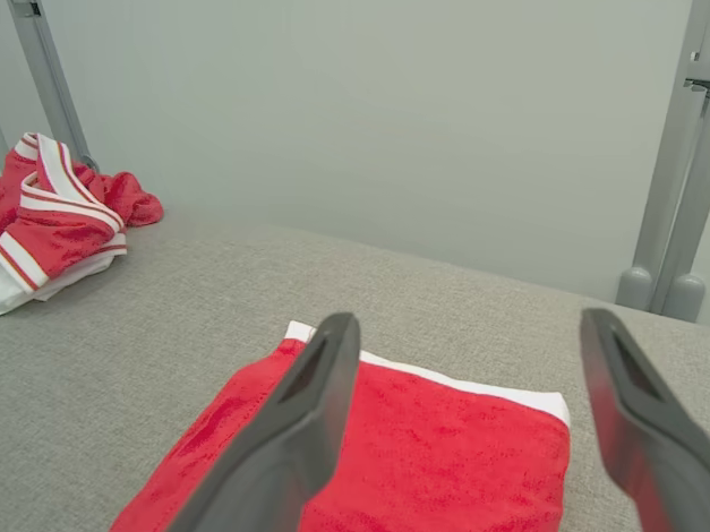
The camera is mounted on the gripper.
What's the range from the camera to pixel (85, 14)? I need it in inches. about 34.8 inches
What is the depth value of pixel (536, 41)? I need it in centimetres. about 57.7 centimetres
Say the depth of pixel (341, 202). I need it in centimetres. about 80.3 centimetres
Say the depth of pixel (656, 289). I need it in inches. about 24.5 inches
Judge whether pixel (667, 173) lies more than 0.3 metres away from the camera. yes
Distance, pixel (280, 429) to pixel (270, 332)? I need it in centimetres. about 28.4 centimetres
